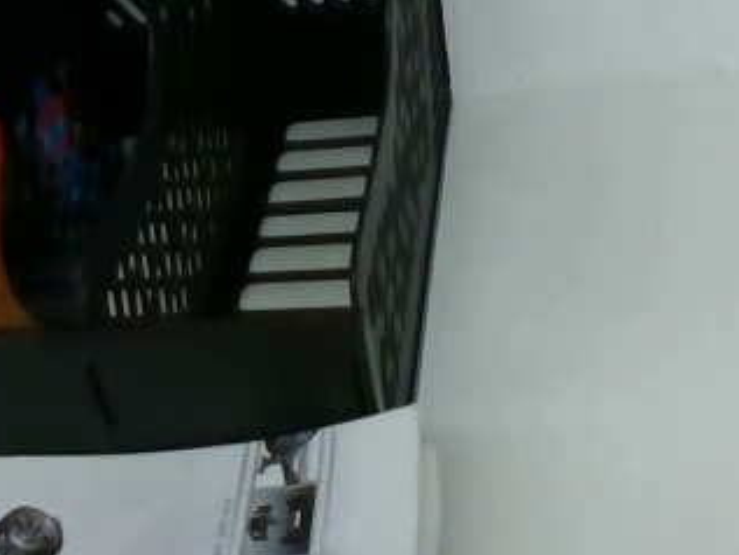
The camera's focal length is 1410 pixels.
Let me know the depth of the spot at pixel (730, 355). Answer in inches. 20.0 inches
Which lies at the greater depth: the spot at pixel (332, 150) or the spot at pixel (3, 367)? the spot at pixel (332, 150)
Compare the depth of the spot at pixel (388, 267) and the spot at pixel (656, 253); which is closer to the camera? the spot at pixel (388, 267)
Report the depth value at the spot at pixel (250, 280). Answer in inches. 22.6 inches
